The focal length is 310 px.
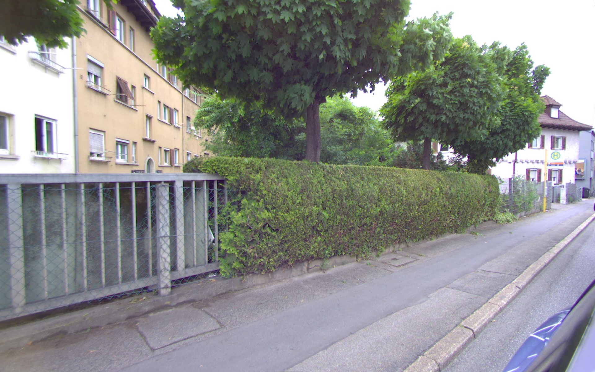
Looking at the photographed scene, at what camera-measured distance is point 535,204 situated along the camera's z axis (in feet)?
46.7

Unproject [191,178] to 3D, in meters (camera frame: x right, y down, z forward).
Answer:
(-1.13, -0.04, 3.39)

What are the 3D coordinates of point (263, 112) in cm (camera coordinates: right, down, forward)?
(-50, -113, 515)

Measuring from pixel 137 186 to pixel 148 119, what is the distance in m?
18.1

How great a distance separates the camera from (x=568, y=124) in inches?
1067

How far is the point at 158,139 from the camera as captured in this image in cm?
2039

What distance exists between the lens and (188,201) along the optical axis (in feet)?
11.4

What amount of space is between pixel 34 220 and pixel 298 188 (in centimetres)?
275

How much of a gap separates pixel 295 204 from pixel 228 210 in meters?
0.92

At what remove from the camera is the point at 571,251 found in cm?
698

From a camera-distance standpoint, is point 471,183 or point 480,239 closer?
point 480,239

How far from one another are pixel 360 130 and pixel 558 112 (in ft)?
87.0

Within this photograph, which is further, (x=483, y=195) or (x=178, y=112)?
(x=178, y=112)

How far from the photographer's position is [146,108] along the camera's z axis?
18407 millimetres

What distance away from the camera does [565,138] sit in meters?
28.1

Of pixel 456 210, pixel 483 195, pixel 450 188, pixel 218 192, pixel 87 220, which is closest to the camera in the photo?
pixel 87 220

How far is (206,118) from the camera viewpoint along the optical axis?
38.4ft

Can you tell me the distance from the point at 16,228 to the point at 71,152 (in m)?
11.2

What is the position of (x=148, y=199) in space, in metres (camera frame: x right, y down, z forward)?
(-1.48, 0.17, 3.14)

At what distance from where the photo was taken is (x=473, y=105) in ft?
22.5

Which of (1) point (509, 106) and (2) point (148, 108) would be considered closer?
(1) point (509, 106)

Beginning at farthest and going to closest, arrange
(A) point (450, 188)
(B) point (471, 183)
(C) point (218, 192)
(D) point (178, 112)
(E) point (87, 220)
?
(D) point (178, 112) → (B) point (471, 183) → (A) point (450, 188) → (C) point (218, 192) → (E) point (87, 220)

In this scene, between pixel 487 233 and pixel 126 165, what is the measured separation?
16023 mm
